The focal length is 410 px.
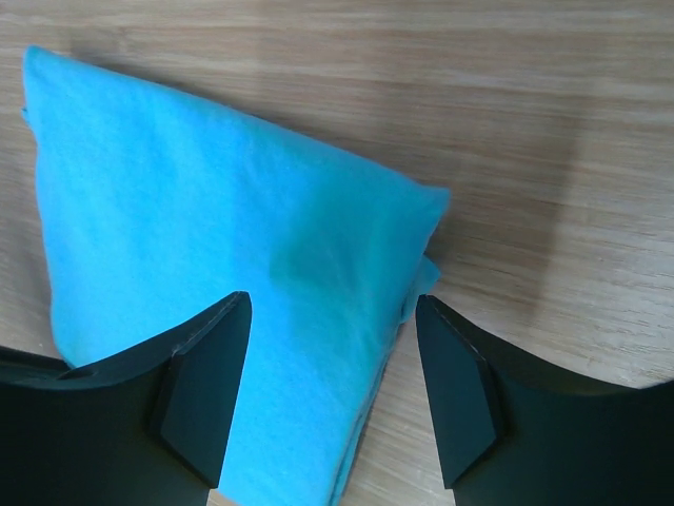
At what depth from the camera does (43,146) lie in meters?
0.22

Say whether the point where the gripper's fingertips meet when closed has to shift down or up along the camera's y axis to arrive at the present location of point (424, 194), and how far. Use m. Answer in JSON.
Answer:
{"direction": "up", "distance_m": 0.038}

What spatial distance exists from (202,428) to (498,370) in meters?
0.07

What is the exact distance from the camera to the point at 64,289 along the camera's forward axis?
0.835ft

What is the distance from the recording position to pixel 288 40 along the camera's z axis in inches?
6.40

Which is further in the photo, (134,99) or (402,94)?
(134,99)

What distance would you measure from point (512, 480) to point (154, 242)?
18.8 cm

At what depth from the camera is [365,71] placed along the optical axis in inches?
5.98

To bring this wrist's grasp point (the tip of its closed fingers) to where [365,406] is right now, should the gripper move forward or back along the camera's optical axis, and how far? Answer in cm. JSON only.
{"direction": "forward", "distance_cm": 3.3}

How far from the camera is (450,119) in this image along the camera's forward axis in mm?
143

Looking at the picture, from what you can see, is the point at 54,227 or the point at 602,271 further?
the point at 54,227

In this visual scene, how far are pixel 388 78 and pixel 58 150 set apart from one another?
18.5cm

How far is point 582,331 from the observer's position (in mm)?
142

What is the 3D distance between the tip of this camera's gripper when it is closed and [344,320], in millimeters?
21

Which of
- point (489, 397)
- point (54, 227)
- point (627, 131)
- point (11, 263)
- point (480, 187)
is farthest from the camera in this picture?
point (11, 263)

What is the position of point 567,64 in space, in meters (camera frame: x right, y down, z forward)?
(0.069, -0.057, 0.124)

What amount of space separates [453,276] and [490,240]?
2.0 cm

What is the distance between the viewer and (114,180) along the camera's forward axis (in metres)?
0.21

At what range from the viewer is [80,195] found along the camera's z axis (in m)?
0.22

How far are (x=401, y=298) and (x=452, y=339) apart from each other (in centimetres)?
5.3

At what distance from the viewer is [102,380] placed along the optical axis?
0.211 feet

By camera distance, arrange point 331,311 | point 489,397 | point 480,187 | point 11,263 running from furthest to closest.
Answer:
point 11,263 → point 331,311 → point 480,187 → point 489,397

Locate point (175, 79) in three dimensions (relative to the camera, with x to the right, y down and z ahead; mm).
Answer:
(-77, -82, 193)

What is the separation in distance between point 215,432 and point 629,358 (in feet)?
0.44

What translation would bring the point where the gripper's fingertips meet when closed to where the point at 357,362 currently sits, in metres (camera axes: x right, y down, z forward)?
(0.011, 0.027, 0.021)

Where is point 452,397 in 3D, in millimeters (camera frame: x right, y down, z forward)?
(28, 36, 102)

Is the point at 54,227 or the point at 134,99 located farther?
the point at 54,227
